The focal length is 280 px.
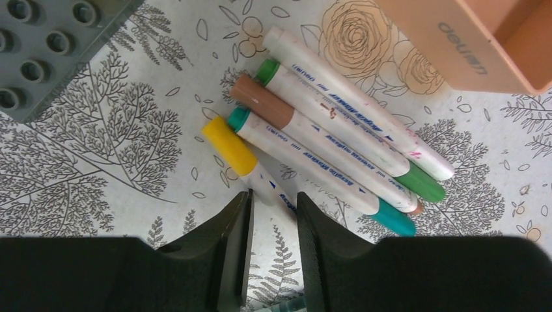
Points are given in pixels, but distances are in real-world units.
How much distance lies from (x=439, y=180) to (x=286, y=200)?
8.7cm

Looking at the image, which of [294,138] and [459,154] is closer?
[294,138]

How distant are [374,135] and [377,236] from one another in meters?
0.065

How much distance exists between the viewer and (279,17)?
129mm

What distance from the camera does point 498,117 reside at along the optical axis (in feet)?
0.516

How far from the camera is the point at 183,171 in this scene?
144 millimetres

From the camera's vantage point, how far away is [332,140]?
0.458ft

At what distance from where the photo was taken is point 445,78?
0.146 metres

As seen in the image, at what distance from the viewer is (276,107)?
0.429 feet

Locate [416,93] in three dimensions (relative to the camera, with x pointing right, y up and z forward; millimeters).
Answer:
(74, 35, 147)

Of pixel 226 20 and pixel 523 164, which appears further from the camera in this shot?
pixel 523 164

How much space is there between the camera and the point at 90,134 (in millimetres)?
133

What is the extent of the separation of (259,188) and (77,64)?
97mm

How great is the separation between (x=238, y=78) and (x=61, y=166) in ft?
0.319

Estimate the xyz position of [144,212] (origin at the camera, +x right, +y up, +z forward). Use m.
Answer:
(-0.070, -0.028, 0.147)

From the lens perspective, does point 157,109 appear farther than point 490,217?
No

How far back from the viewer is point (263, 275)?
16.7 centimetres

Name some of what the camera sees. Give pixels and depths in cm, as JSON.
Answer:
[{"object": "grey studded block", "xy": [45, 52], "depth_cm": 11.3}, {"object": "tabletop", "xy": [97, 169], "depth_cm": 13.8}, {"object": "teal-capped marker", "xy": [312, 172], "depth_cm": 14.2}, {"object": "yellow-capped marker", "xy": [237, 156], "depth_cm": 13.5}]
